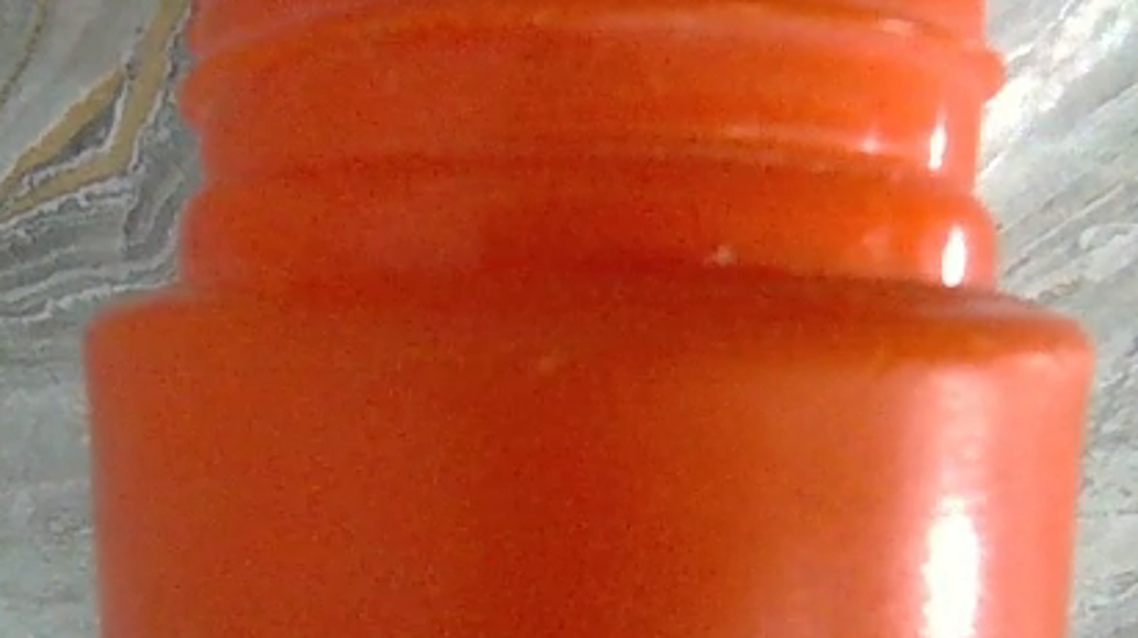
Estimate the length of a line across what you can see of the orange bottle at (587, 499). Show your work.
Actual size ≈ 5.3 cm
Opposite edges: (98, 499), (1073, 499)
Size in the image = 1073 - 98 = 975 px
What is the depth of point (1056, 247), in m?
0.111
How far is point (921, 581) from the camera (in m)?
0.052
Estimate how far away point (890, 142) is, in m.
0.057
